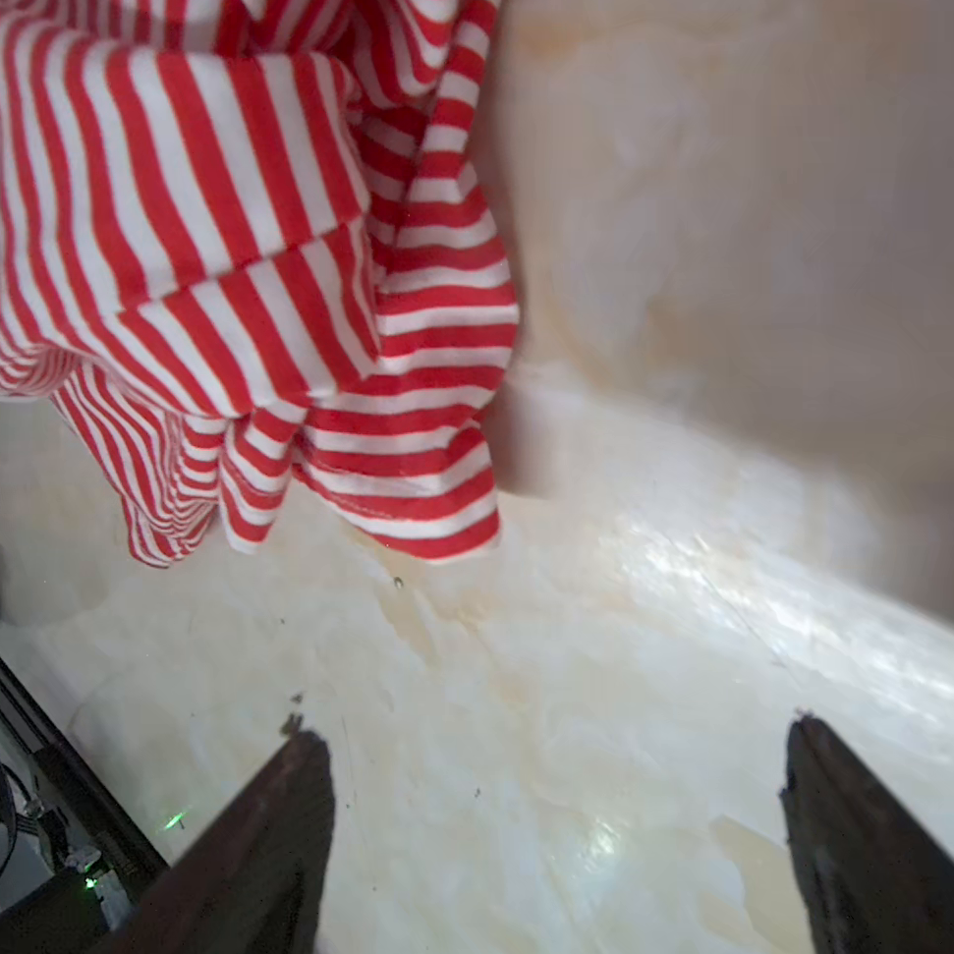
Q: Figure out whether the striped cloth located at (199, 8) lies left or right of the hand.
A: Hmm, left.
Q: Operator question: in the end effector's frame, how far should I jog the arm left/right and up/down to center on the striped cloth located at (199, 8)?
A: You'd move 55mm left and 90mm up.
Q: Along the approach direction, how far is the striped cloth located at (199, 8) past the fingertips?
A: Around 57mm to go.
